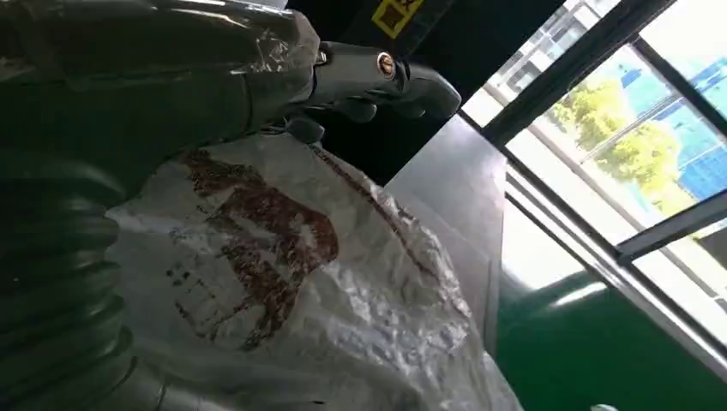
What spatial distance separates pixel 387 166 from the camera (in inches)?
12.18

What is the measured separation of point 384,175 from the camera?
31.5cm
